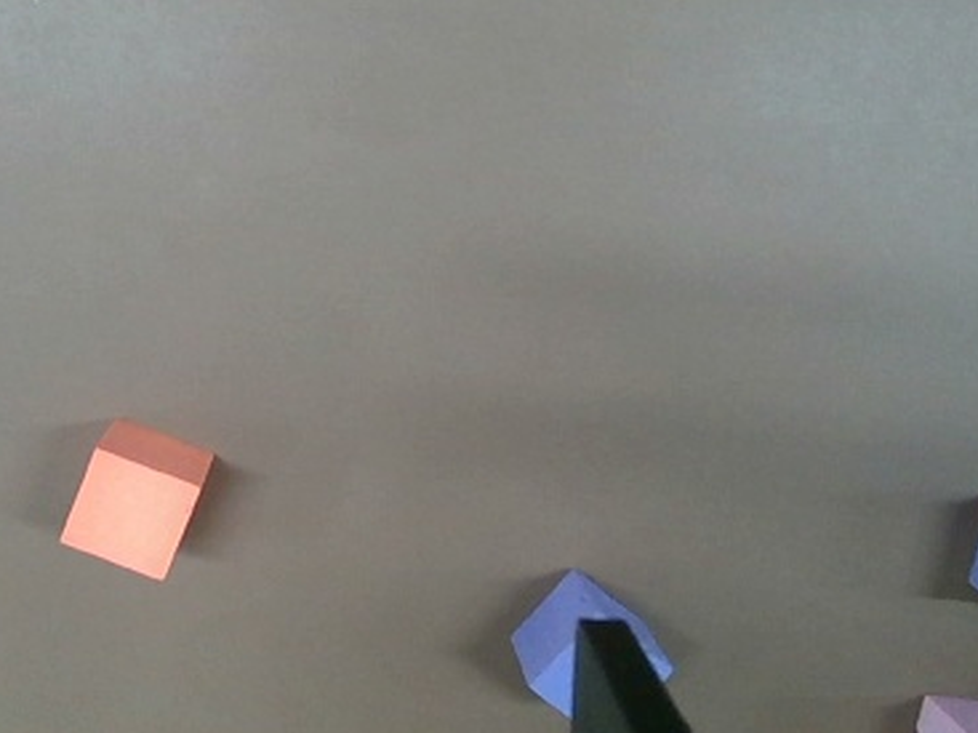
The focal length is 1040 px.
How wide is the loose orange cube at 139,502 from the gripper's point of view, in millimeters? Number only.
64
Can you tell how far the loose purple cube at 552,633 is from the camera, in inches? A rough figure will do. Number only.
24
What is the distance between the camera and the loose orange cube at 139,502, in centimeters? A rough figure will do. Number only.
57
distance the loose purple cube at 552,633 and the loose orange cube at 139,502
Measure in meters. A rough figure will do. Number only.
0.25
